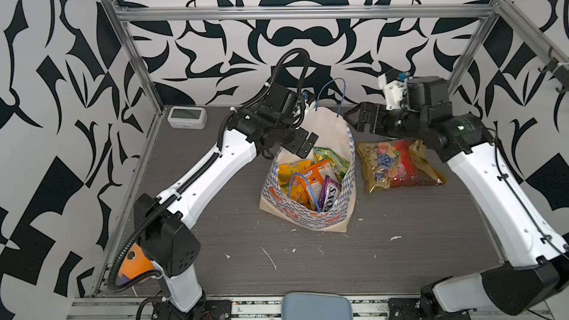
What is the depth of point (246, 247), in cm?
87.9
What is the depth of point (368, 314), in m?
0.771
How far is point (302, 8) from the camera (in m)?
0.956
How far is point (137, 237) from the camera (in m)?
0.491
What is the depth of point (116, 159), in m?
0.983
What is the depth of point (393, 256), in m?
0.857
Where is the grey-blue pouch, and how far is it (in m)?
(301, 311), 0.733 m
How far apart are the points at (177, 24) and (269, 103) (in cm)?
60.3
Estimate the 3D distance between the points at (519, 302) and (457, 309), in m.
0.216
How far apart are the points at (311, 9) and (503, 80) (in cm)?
63.9
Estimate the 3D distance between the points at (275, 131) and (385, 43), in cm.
69.1
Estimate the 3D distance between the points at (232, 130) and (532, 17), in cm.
88.8
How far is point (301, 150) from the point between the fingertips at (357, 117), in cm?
16.2
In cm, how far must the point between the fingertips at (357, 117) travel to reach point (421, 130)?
21.3
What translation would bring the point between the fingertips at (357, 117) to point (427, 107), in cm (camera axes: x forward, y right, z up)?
-20.5, 7.6, 0.5
